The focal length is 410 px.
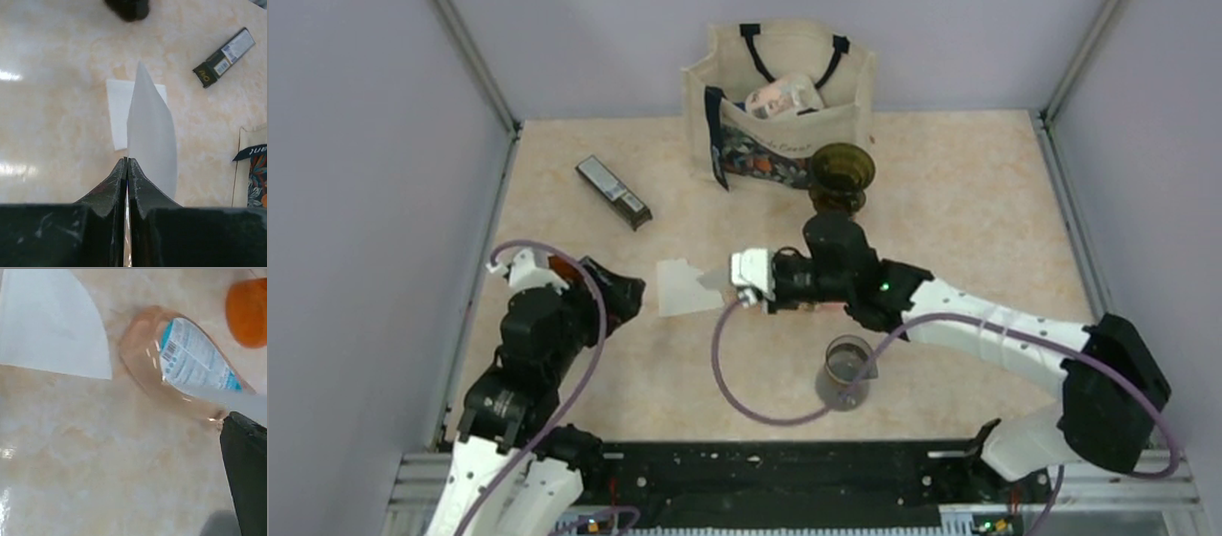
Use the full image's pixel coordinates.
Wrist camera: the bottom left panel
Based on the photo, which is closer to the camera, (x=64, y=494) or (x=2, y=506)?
(x=2, y=506)

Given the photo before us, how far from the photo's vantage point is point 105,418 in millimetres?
389

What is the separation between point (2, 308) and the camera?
324 millimetres

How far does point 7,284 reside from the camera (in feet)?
1.08

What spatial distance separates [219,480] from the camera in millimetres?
491

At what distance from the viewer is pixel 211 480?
0.48 m

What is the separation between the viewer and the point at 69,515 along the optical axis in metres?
0.36

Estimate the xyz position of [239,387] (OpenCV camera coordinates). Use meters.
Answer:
(0.109, -0.016, 0.437)

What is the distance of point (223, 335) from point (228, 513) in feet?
0.70

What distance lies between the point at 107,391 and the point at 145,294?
0.384ft

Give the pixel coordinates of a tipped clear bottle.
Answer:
(173, 365)

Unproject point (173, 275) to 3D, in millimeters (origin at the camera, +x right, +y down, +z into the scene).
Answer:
(45, -144, 460)

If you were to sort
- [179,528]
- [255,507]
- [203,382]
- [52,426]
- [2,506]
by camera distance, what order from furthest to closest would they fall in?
[179,528], [203,382], [52,426], [2,506], [255,507]

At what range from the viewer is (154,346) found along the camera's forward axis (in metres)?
0.37

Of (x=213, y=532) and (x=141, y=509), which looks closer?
(x=141, y=509)

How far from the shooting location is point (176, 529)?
442 mm

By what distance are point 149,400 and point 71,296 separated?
0.436ft

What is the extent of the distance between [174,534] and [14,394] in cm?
22.8
